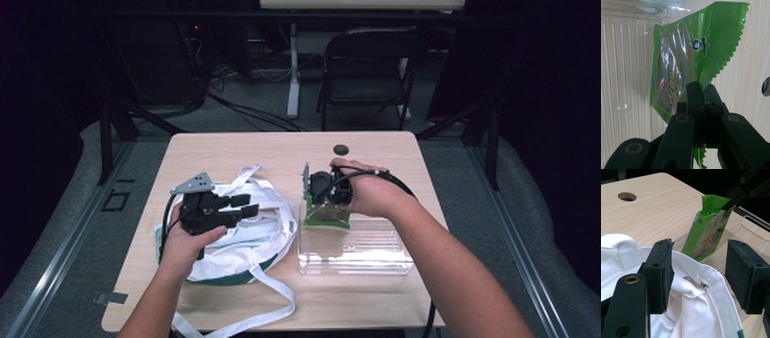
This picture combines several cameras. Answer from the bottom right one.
between point <629, 195> and the packet near <709, 228> which is further from camera
A) point <629, 195> B) the packet near <709, 228>
A
What's the distance between point <684, 329> and the packet near <709, 228>?
A) 654 mm B) 309 mm C) 146 mm
C
Point <688, 211> — depth?
A) 228 mm B) 337 mm C) 737 mm D) 499 mm
D
What is the depth value of point <684, 329>?
A) 144 mm B) 219 mm
B
What's the camera depth reading for point <698, 225>?
A) 161 mm B) 237 mm
B
Give me the depth of point <621, 270>.
A) 216 mm B) 79 mm C) 131 mm
A
Camera distance of point <716, 251>?
A) 134 mm B) 700 mm C) 404 mm D) 233 mm
C
